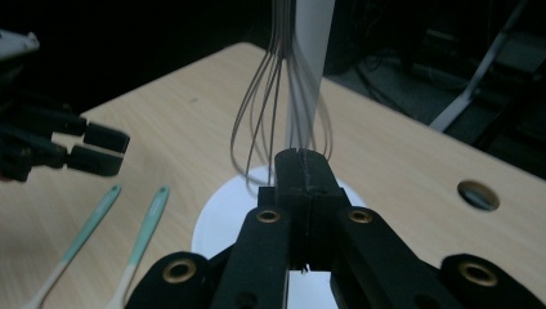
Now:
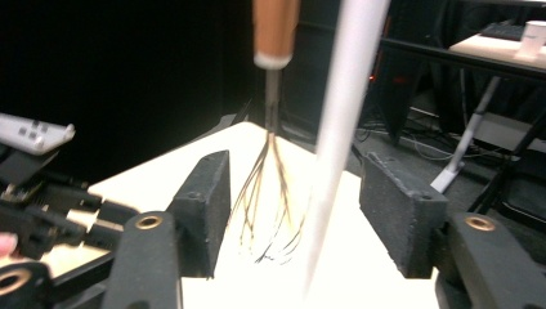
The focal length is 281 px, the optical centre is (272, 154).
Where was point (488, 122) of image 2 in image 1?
[513, 43]
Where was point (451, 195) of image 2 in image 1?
[461, 124]
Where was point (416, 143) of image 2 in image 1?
[430, 71]
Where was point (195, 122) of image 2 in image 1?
[195, 54]
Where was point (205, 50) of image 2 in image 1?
out of view
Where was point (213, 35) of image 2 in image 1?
out of view
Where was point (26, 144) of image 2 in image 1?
out of view
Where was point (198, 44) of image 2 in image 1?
out of view
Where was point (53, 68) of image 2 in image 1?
out of view
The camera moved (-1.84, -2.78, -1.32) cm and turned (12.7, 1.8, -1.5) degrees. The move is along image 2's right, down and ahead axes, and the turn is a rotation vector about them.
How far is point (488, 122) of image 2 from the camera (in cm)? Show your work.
In image 1: (513, 43)
Lens distortion: small
Without the rotation = (513, 43) rotated by (-12.7, -1.8, 1.5) degrees = (487, 118)
Disparity in y = 118 - 122 = -4 px, too small to triangulate
Depth ≈ 135.2 cm
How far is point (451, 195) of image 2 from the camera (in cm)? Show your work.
In image 1: (461, 124)
Lens distortion: small
Without the rotation = (461, 124) rotated by (-12.7, -1.8, 1.5) degrees = (449, 191)
Disparity in y = 191 - 195 = -4 px, too small to triangulate
Depth ≈ 141.9 cm
